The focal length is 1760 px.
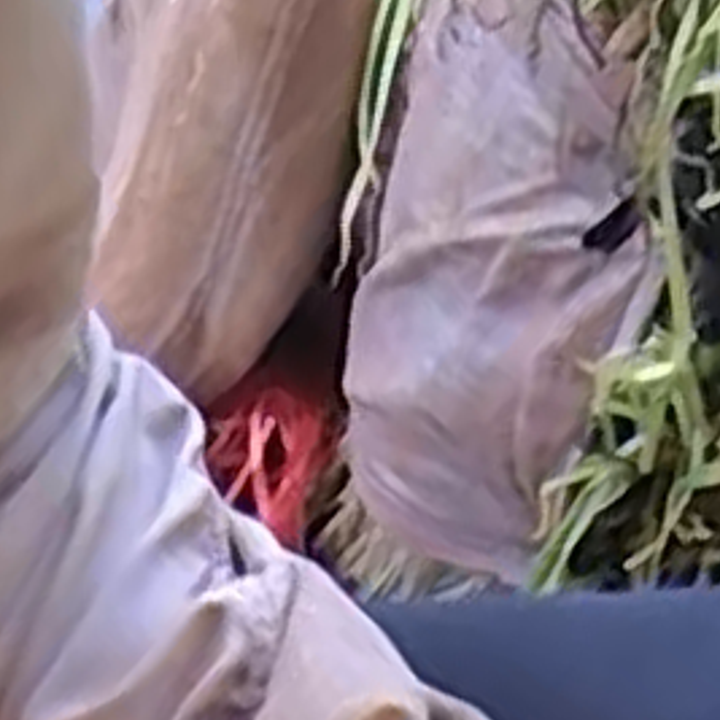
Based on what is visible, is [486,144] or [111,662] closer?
[111,662]

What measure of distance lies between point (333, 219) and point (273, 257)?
0.135 ft

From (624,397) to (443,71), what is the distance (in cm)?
17.6

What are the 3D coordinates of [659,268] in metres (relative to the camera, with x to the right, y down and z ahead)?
(0.120, -0.037, 0.705)

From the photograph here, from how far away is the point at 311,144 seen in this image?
910mm

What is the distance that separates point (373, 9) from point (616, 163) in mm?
192

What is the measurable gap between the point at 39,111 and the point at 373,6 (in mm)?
574

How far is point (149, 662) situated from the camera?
0.317 m

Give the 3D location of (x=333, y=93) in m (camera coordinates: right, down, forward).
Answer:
(-0.013, -0.133, 0.898)

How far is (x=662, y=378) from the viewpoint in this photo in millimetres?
724

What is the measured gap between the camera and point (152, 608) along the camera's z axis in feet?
1.067

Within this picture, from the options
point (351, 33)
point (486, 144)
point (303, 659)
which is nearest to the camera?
point (303, 659)

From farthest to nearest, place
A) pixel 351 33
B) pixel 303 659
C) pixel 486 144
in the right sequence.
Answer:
pixel 351 33 → pixel 486 144 → pixel 303 659

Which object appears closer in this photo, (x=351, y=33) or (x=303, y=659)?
(x=303, y=659)

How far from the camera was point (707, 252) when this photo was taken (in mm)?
679

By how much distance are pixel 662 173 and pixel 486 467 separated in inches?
8.00

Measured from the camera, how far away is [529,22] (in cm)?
72.6

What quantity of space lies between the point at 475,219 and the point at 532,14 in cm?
10.1

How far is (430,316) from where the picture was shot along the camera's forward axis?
824mm

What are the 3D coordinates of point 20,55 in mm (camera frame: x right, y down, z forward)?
(-55, -50, 295)

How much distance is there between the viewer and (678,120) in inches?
26.45

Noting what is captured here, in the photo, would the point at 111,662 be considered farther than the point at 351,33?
No

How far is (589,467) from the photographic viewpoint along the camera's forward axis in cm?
73.4
